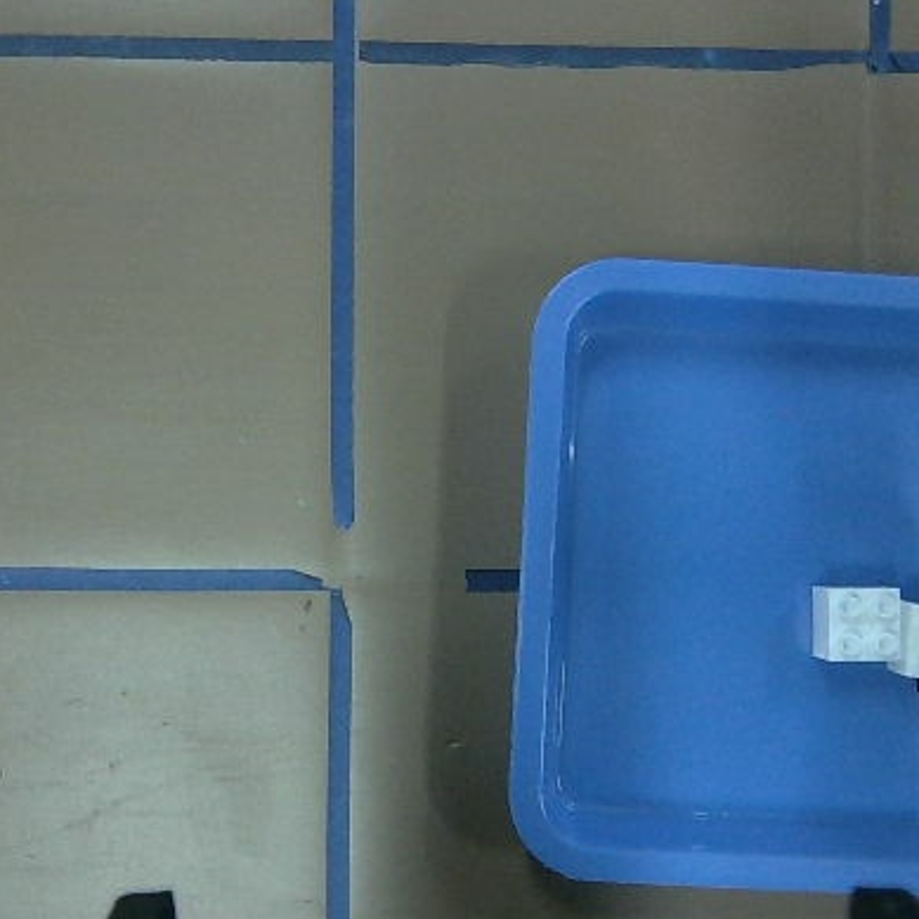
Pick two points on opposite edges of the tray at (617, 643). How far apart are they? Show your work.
True size ≈ 26.3 cm
Edge pixels: (844, 888), (873, 277)
Size in the image = √((873 − 844)² + (888 − 277)²) = 612 px
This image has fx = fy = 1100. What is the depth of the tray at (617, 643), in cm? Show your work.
Distance = focal length × true size ÷ size in the image = 1100 × 26.3 ÷ 612 = 47.3 cm
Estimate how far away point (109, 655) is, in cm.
49.1
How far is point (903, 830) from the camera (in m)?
0.495
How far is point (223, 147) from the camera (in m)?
0.495
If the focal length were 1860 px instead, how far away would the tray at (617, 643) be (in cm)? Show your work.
Distance = focal length × true size ÷ size in the image = 1860 × 26.3 ÷ 612 = 79.9 cm
